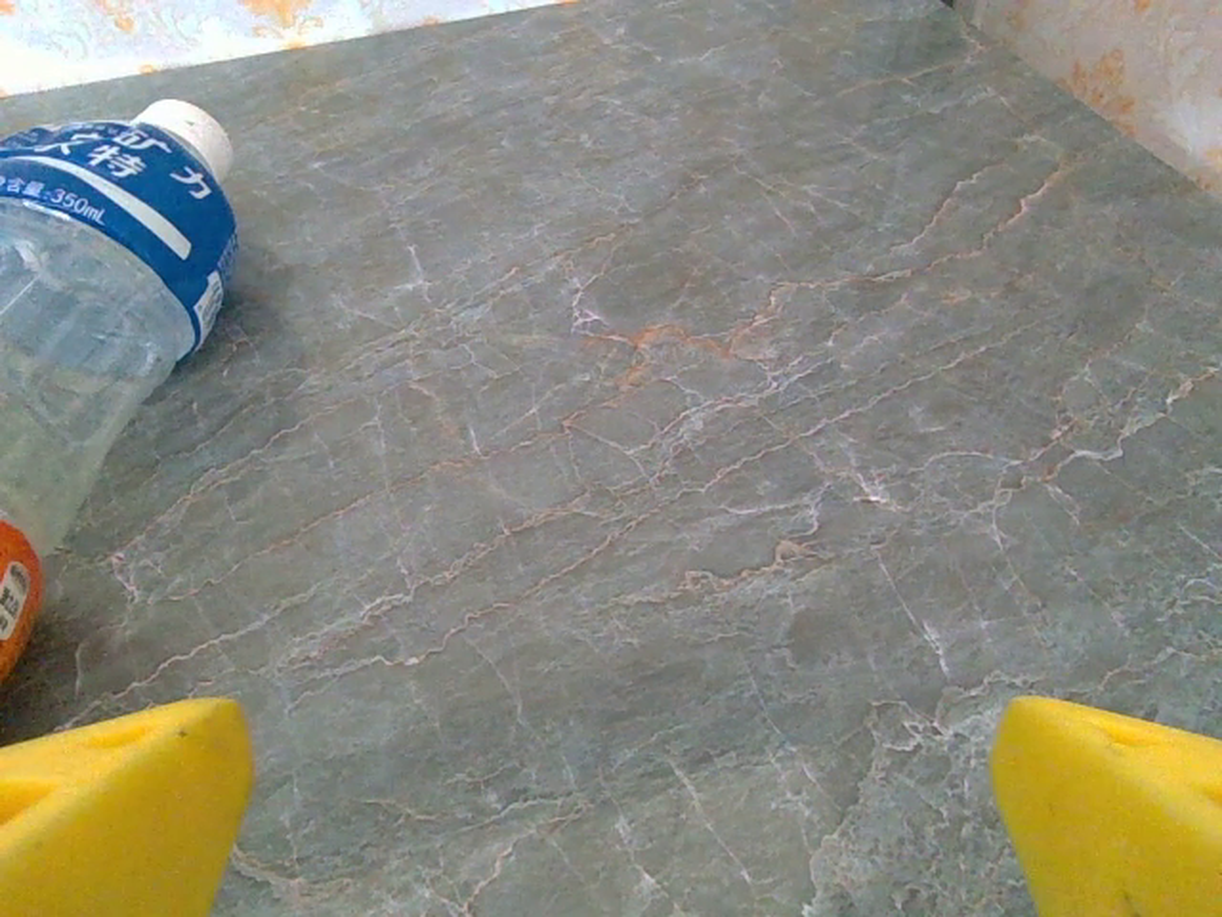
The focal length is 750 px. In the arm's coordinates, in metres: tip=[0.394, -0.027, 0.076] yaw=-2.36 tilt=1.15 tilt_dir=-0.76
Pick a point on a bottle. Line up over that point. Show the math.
Bottle: at (117, 214)
Going straight down, the gripper lands at: (646, 845)
Error right in the picture ≈ -0.133 m
Error up in the picture ≈ 0.140 m
Picture right, in the arm's axes = (cos(yaw), sin(yaw)) = (cos(-2.36), sin(-2.36)) = (-0.710, -0.704)
Picture up, in the arm's axes = (-sin(yaw), cos(yaw)) = (0.704, -0.710)
Move = error right · picture right + error up · picture up = -0.133 · (-0.710, -0.704) + 0.140 · (0.704, -0.710) = (0.193, -0.006) m
New position = tip + move = (0.394, -0.027) + (0.193, -0.006) = (0.587, -0.033) m
Length of the move = √(0.193² + (-0.006)²) = 0.193 m
Lined up before the move (within 0.02 m)? 0.193 ≥ 0.02, so no
